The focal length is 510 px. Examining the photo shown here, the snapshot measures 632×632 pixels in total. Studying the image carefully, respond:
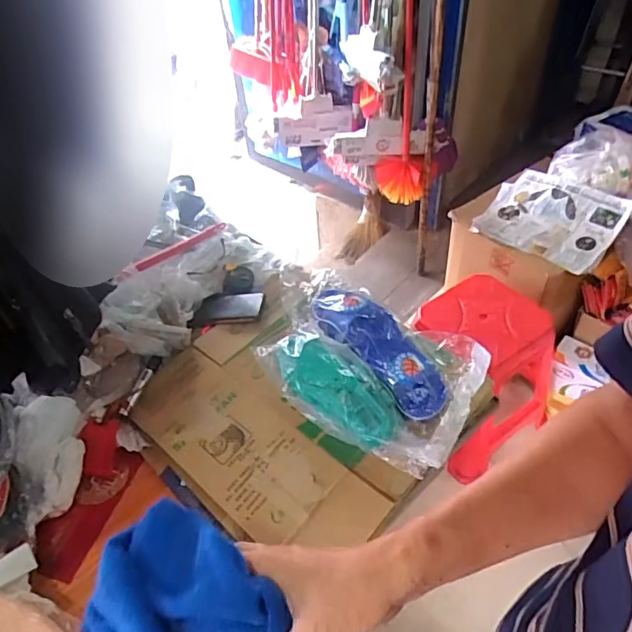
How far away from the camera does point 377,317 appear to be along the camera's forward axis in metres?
0.834

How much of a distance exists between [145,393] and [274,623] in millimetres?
580

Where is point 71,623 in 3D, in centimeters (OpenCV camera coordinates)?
(-29.2, 36.7, 61.3)

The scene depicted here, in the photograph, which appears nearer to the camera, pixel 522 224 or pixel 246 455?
pixel 246 455

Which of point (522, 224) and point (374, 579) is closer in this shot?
point (374, 579)

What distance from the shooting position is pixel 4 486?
2.294 feet

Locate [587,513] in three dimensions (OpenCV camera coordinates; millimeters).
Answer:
(190, 138, 360)

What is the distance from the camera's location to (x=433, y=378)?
78.8 centimetres

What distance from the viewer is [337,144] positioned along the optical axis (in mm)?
1952

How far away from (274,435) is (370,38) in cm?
148.9

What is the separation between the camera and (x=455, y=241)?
155.2 centimetres

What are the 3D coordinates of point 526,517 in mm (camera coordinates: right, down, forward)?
(147, 141, 359)

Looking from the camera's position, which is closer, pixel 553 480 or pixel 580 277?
pixel 553 480

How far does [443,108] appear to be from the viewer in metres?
1.974

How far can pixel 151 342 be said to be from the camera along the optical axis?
874 millimetres

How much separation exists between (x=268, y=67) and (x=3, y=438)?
1.839 meters

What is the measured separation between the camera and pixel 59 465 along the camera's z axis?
0.743 meters

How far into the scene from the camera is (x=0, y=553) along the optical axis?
0.624m

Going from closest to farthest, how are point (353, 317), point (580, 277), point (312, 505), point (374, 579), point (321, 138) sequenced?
point (374, 579) < point (312, 505) < point (353, 317) < point (580, 277) < point (321, 138)

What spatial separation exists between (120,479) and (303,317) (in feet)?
1.277

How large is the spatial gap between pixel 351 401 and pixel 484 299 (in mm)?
769

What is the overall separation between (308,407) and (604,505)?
0.459 metres

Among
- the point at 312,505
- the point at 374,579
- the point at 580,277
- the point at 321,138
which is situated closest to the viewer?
the point at 374,579
